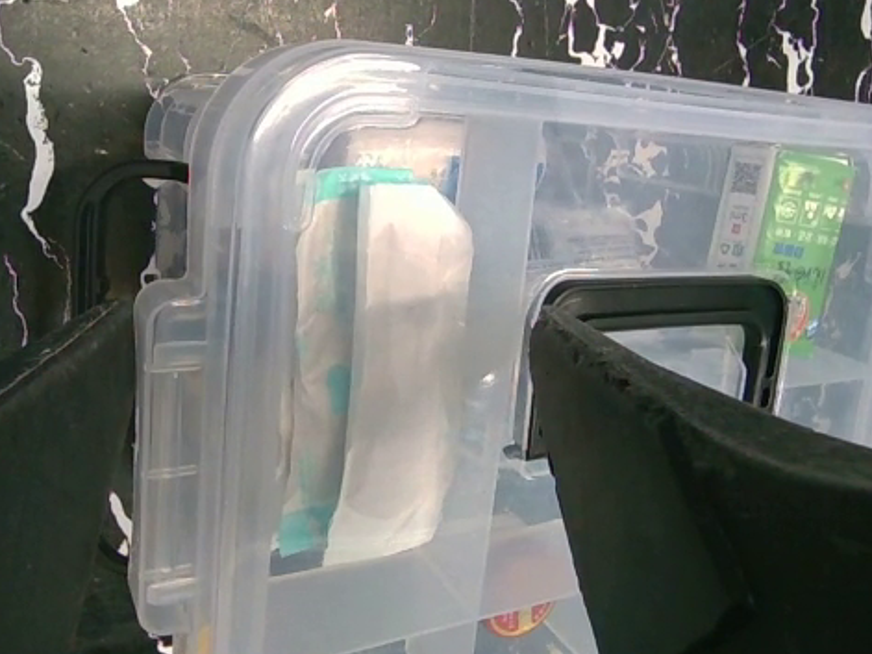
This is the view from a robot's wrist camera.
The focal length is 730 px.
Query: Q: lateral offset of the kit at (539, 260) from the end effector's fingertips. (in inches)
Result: 1.8 right
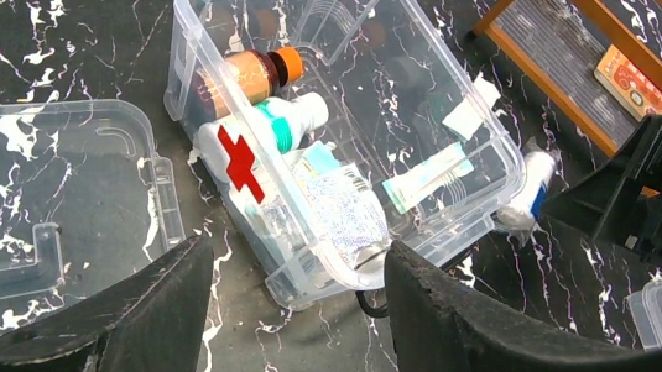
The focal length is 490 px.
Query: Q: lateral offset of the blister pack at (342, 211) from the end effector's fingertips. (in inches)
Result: 1.2 right
